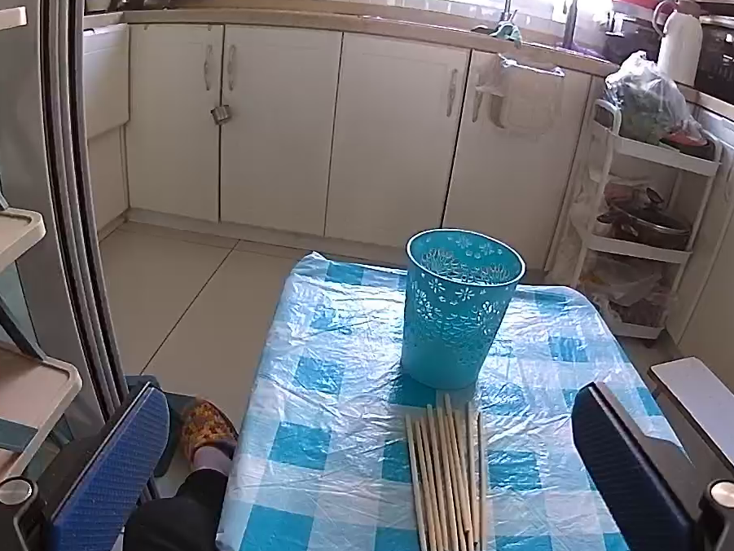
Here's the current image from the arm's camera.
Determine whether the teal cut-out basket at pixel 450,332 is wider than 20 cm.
no
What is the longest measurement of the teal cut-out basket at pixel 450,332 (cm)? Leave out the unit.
19.1
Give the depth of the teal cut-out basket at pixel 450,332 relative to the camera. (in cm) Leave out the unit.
53.4
